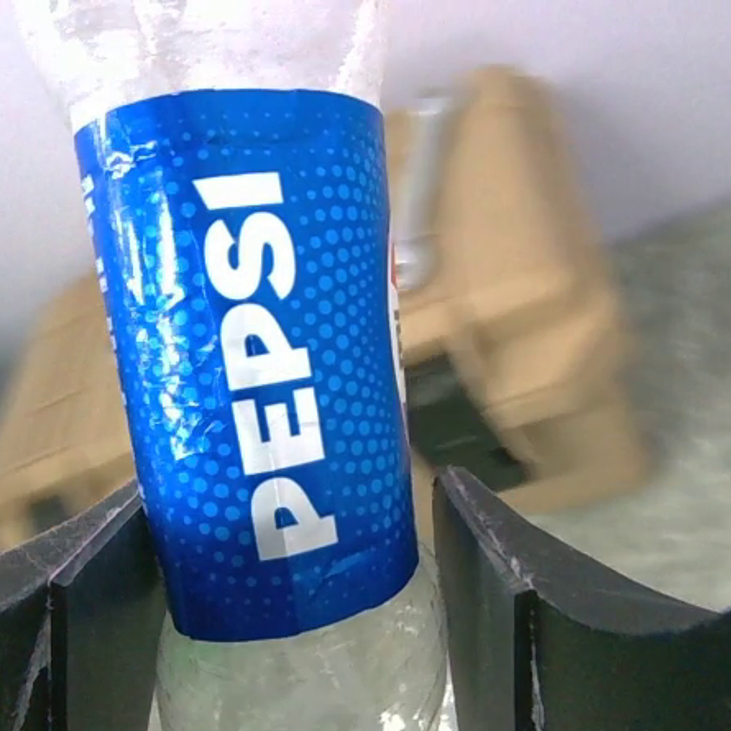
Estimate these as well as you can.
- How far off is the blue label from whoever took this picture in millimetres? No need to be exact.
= 100
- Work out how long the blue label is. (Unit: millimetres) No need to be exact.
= 81
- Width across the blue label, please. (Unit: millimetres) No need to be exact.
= 43
